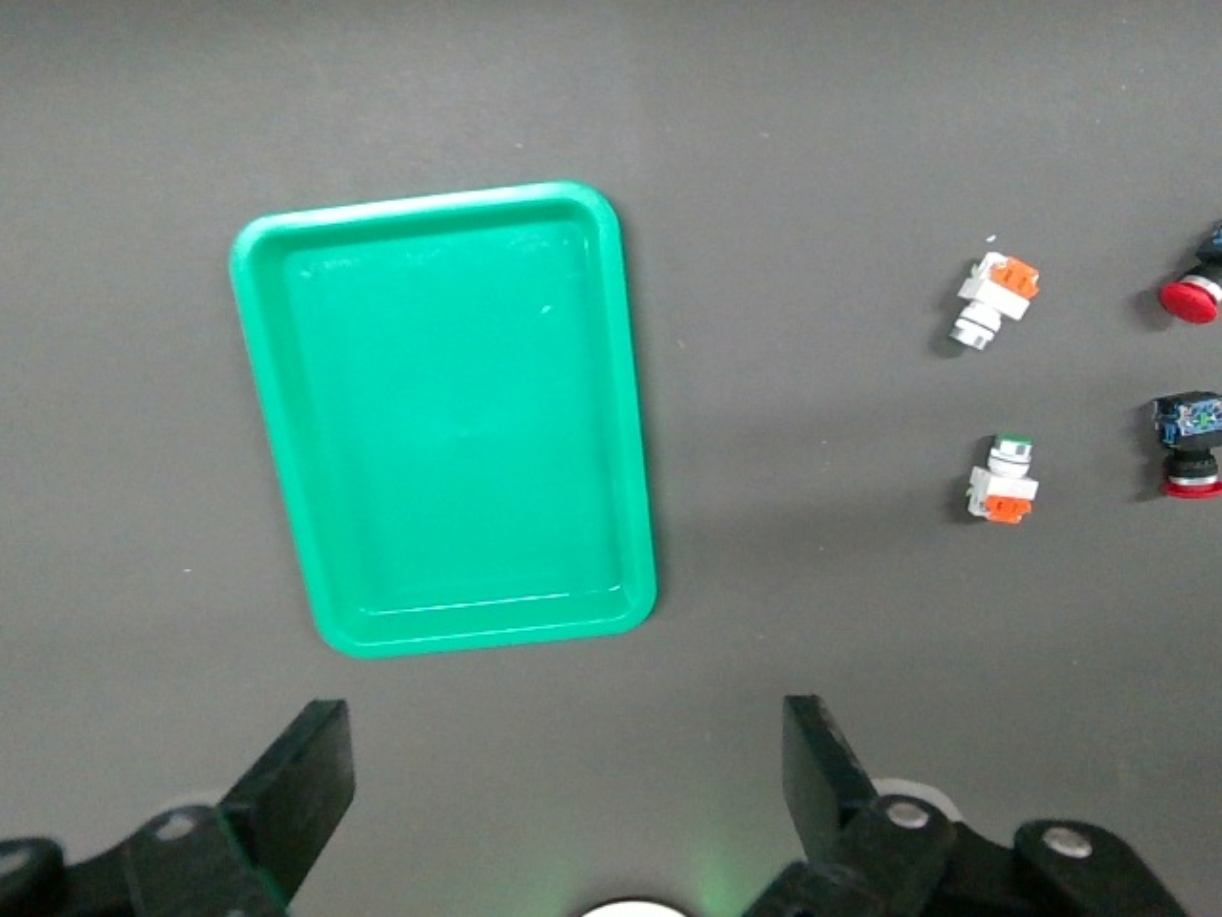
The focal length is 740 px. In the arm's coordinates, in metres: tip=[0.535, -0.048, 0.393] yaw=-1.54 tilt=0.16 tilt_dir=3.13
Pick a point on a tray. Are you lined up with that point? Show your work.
Tray: pixel (449, 402)
Where the gripper would land: (606, 423)
Gap right in the image ≈ -0.116 m
Gap up in the image ≈ 0.017 m
Image right, in the arm's axes = (cos(yaw), sin(yaw)) = (cos(-1.54), sin(-1.54)) = (0.031, -1.000)
Image up, in the arm's axes = (-sin(yaw), cos(yaw)) = (1.000, 0.031)
Move = gap right × image right + gap up × image up = -0.116 × (0.031, -1.000) + 0.017 × (1.000, 0.031) = (0.013, 0.117) m
Target = tip + move = (0.535, -0.048) + (0.013, 0.117) = (0.548, 0.069) m
Distance to move = √(0.013² + 0.117²) = 0.118 m
Lined up (within 0.02 m)? 0.118 ≥ 0.02, so no
